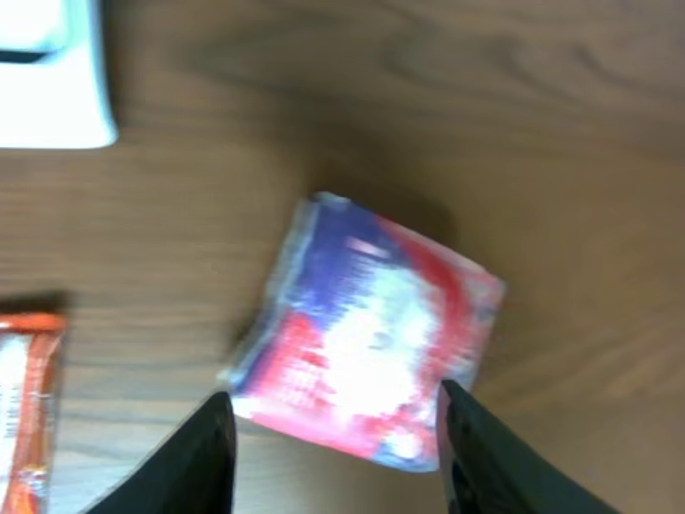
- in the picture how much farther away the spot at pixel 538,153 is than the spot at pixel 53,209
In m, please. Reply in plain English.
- Just about 0.100 m.
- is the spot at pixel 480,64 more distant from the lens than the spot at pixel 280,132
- Yes
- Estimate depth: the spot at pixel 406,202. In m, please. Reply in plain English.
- I'd estimate 0.328 m.
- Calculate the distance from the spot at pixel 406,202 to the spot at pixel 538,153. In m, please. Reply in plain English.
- The distance is about 0.120 m.
